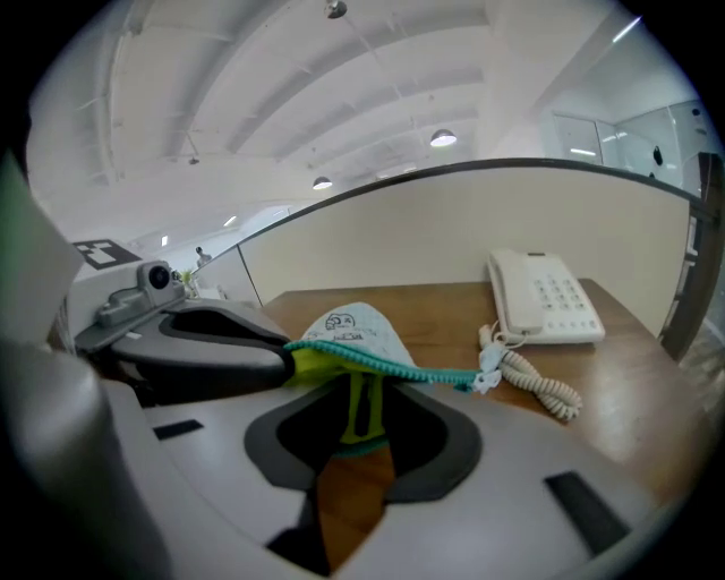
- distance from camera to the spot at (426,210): 356 millimeters
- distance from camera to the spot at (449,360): 204 millimeters
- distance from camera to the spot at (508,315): 186 millimeters
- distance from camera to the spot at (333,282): 562 millimeters
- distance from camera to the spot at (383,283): 486 millimeters
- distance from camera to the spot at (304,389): 81 millimeters
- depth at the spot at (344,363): 95 millimeters
